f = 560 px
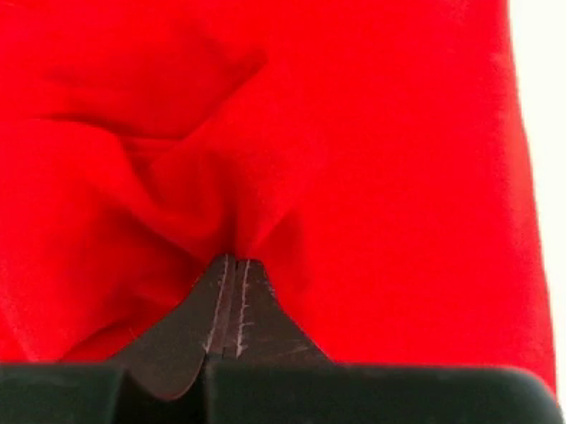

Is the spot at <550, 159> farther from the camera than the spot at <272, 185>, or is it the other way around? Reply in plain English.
Of the spot at <550, 159> and the spot at <272, 185>, the one with the larger depth is the spot at <550, 159>.
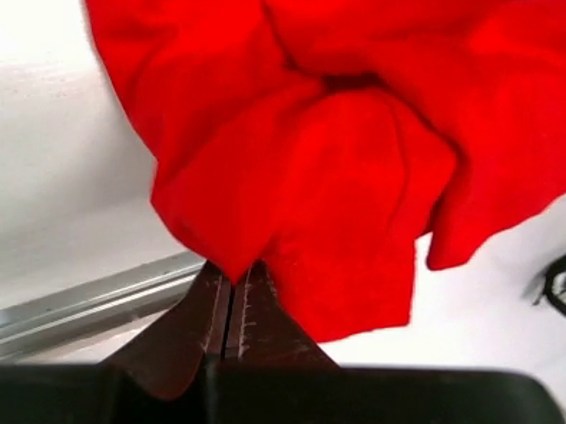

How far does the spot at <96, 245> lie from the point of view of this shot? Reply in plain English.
The z-distance from the camera to the spot at <96, 245> is 24.5cm.
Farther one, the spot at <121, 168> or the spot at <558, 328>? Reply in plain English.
Comparing how far the spot at <121, 168> and the spot at <558, 328> are from the camera, the farther is the spot at <558, 328>.
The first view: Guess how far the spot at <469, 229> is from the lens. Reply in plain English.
The camera sees the spot at <469, 229> at a depth of 16.5cm.
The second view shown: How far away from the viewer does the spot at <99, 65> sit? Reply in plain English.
From the lens, the spot at <99, 65> is about 20.8cm away.
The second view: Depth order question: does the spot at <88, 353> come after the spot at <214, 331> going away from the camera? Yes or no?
yes
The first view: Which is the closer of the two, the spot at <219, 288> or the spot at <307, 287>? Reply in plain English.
In the comparison between the spot at <219, 288> and the spot at <307, 287>, the closer to the camera is the spot at <219, 288>.
